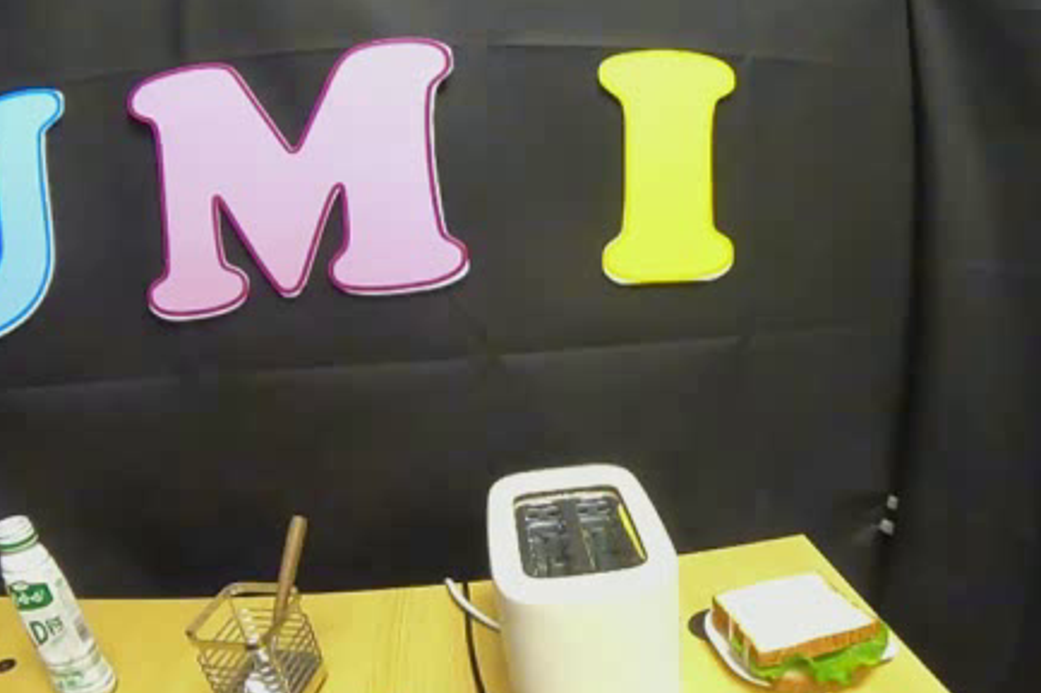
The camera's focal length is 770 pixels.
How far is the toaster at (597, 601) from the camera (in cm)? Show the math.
Physical size ≈ 11.7 cm
Endpoints: (497, 616), (677, 590)
Size in the image = √((677 − 497)² + (616 − 590)²) = 182 px
Distance = focal length × physical size ÷ size in the image = 770 × 11.7 ÷ 182 = 49.5 cm
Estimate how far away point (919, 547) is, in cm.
100.6
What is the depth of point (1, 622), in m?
0.634
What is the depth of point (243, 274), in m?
0.784
